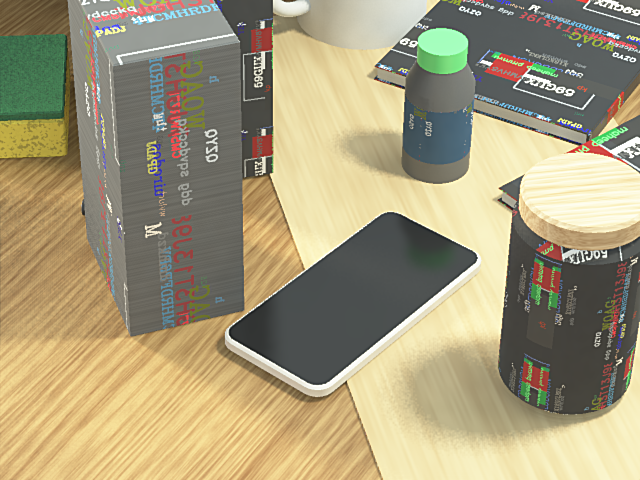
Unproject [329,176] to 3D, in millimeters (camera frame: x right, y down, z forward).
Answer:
(6, -39, 1183)

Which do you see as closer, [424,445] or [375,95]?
[424,445]

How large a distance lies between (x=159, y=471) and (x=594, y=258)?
0.248 meters

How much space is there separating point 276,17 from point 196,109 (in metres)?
0.353

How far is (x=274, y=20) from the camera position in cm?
132.4

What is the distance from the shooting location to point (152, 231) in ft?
3.363

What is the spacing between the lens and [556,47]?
1.281 meters

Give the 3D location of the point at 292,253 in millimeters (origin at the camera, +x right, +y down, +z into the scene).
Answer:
(-16, 8, 1126)

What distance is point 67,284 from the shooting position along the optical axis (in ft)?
3.611

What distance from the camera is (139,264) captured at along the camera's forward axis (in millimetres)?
1036

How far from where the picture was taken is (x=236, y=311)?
1082 mm

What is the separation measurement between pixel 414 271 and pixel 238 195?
12.6 centimetres

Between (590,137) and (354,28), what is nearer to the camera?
(590,137)

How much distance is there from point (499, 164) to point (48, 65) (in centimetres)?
29.3

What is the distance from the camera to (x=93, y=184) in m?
1.074

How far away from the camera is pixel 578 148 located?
46.93 inches

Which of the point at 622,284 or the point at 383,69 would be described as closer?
the point at 622,284

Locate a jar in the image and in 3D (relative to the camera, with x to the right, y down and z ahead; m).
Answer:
(572, 284), at (0.127, 0.022, 0.955)

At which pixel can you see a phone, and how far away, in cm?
[352, 303], 107.5 cm
